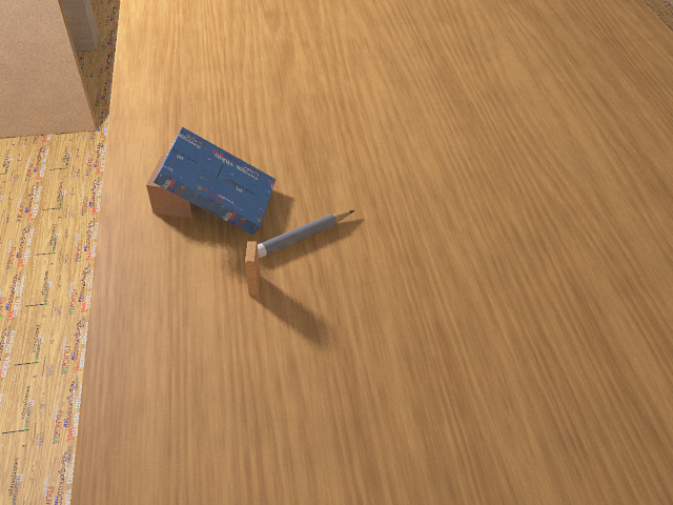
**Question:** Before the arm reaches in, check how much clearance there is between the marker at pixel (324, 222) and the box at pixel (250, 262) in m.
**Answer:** 0.018

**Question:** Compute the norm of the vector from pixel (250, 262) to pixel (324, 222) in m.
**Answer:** 0.120

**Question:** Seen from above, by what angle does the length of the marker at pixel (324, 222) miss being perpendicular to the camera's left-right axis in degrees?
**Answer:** 56

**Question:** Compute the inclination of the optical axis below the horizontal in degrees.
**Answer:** 48

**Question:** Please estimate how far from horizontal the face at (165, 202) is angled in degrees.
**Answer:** 90

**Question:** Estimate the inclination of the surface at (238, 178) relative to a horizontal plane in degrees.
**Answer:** 30

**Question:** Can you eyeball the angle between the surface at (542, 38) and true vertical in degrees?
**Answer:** 90

